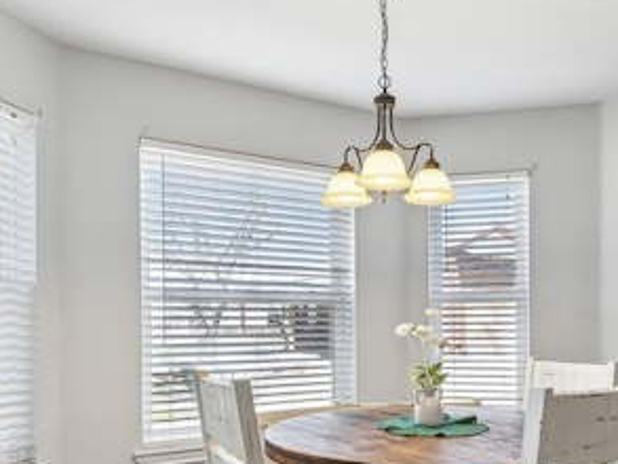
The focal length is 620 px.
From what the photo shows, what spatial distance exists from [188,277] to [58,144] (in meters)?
0.81

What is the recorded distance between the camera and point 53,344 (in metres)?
2.72

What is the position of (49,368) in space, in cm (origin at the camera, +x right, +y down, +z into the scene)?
(-110, 59, 269)

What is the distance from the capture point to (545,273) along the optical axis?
3475 millimetres

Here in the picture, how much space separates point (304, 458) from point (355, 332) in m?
1.80

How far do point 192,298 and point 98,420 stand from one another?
713 millimetres

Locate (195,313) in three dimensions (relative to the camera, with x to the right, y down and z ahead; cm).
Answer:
(-56, 41, 309)

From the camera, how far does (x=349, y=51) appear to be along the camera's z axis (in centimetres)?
294

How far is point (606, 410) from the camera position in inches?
56.1

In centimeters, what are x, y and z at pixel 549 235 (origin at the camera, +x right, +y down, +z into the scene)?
(139, 3, 350)

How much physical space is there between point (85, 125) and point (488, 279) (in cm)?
226

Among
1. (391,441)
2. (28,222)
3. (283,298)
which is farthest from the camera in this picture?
(283,298)

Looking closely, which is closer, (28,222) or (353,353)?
(28,222)

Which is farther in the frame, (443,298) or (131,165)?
(443,298)

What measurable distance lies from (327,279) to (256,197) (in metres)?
0.60

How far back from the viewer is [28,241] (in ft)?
8.78

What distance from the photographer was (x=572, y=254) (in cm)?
344

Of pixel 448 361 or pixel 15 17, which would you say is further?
pixel 448 361

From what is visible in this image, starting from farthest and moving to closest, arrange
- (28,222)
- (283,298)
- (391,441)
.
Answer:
(283,298) > (28,222) > (391,441)

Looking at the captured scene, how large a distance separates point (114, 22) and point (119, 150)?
0.56 m

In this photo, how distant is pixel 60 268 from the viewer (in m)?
2.79

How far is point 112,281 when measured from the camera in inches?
114

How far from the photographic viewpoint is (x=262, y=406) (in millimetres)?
3220
